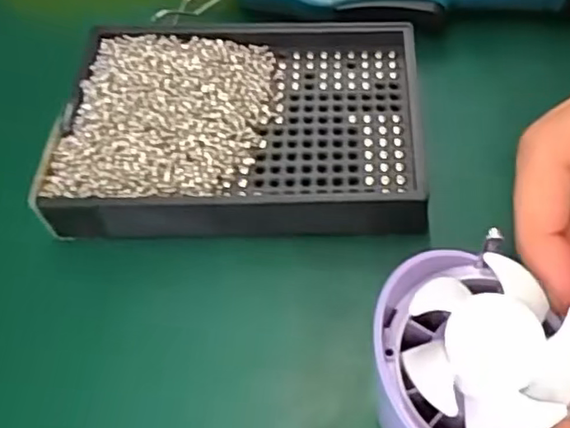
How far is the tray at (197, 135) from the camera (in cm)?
24.6
